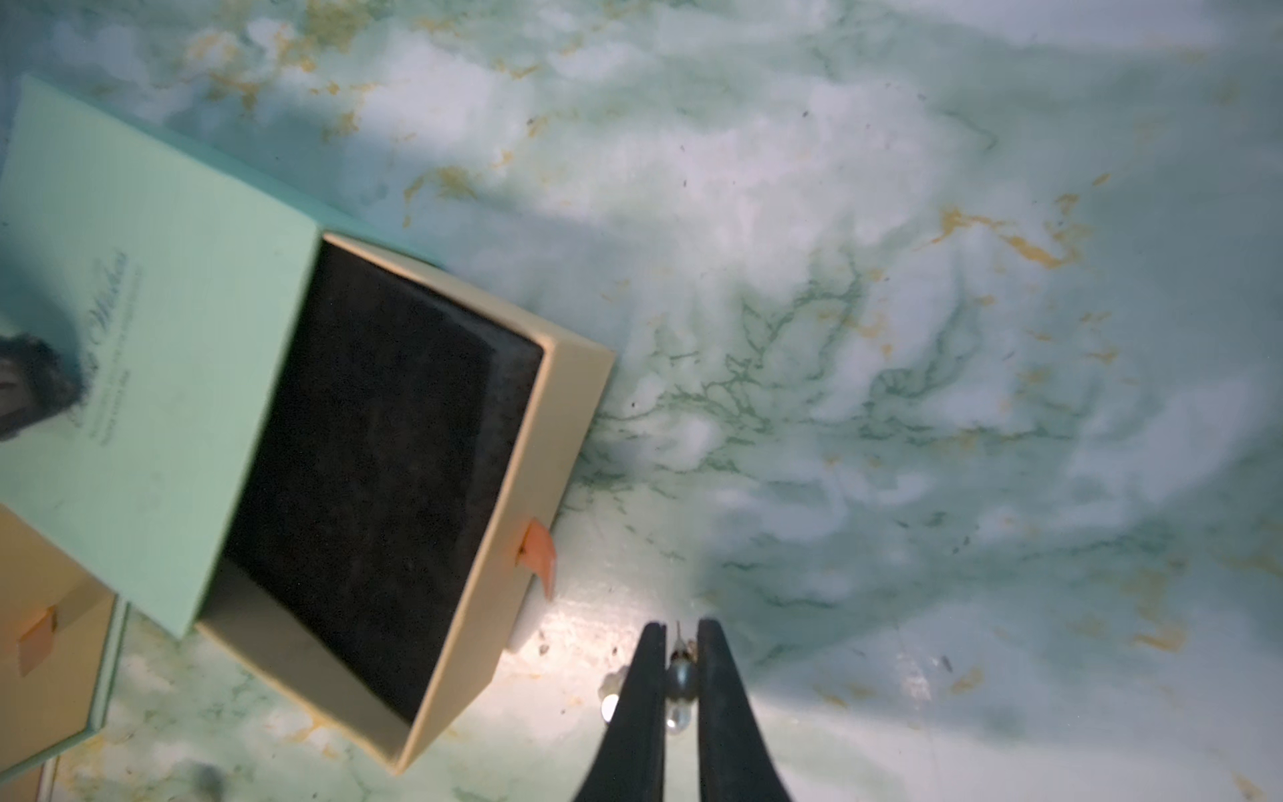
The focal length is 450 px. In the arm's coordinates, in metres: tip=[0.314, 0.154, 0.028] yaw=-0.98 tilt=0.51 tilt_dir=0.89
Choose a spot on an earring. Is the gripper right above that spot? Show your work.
Earring: at (679, 676)
Going straight down, the gripper lands at: (679, 614)
Error right in the image ~ 0.004 m
Error up in the image ~ 0.004 m
Image right, in the arm's axes = (cos(yaw), sin(yaw)) = (cos(-0.98), sin(-0.98)) = (0.557, -0.830)
Image up, in the arm's axes = (-sin(yaw), cos(yaw)) = (0.830, 0.557)
Move = error right * image right + error up * image up = 0.004 * (0.557, -0.830) + 0.004 * (0.830, 0.557) = (0.006, -0.001) m
Goal = tip + move = (0.314, 0.154) + (0.006, -0.001) = (0.320, 0.153) m
Distance to move = sqrt(0.006**2 + (-0.001)**2) = 0.006 m
Lined up (within 0.02 m)? 0.006 < 0.02, so yes
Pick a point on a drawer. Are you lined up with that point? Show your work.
Drawer: at (556, 416)
Going straight down, the gripper lands at: (679, 614)
Error right in the image ~ -0.022 m
Error up in the image ~ 0.047 m
Image right, in the arm's axes = (cos(yaw), sin(yaw)) = (cos(-0.98), sin(-0.98)) = (0.557, -0.830)
Image up, in the arm's axes = (-sin(yaw), cos(yaw)) = (0.830, 0.557)
Move = error right * image right + error up * image up = -0.022 * (0.557, -0.830) + 0.047 * (0.830, 0.557) = (0.027, 0.044) m
Goal = tip + move = (0.314, 0.154) + (0.027, 0.044) = (0.341, 0.198) m
Distance to move = sqrt(0.027**2 + 0.044**2) = 0.052 m
Lined up (within 0.02 m)? 0.052 >= 0.02, so no
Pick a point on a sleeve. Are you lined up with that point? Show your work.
Sleeve: at (158, 332)
Going straight down, the gripper lands at: (679, 614)
Error right in the image ~ -0.109 m
Error up in the image ~ 0.064 m
Image right, in the arm's axes = (cos(yaw), sin(yaw)) = (cos(-0.98), sin(-0.98)) = (0.557, -0.830)
Image up, in the arm's axes = (-sin(yaw), cos(yaw)) = (0.830, 0.557)
Move = error right * image right + error up * image up = -0.109 * (0.557, -0.830) + 0.064 * (0.830, 0.557) = (-0.008, 0.126) m
Goal = tip + move = (0.314, 0.154) + (-0.008, 0.126) = (0.306, 0.280) m
Distance to move = sqrt((-0.008)**2 + 0.126**2) = 0.126 m
Lined up (within 0.02 m)? 0.126 >= 0.02, so no
